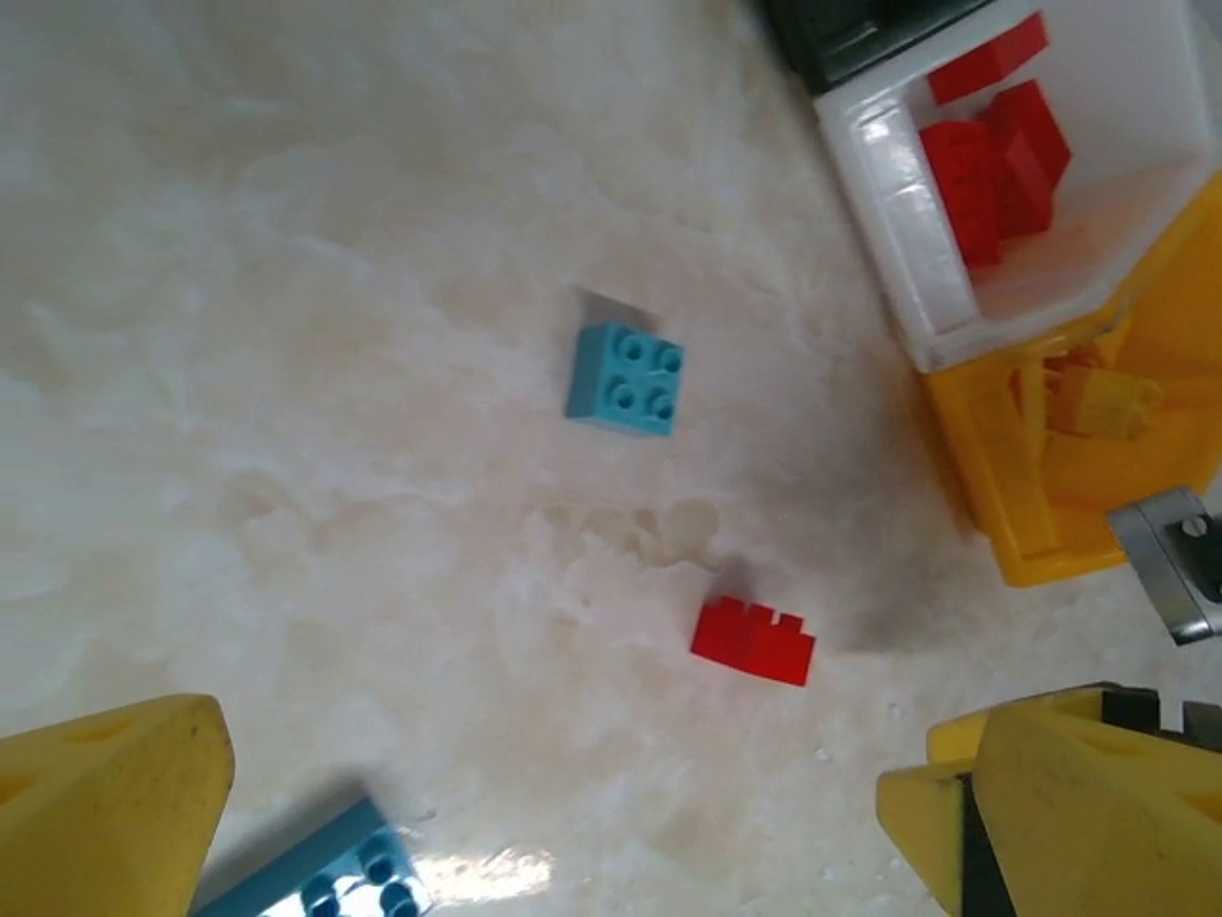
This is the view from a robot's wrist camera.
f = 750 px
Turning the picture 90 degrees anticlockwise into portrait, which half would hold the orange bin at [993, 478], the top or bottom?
top
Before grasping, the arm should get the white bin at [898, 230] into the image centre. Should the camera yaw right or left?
right
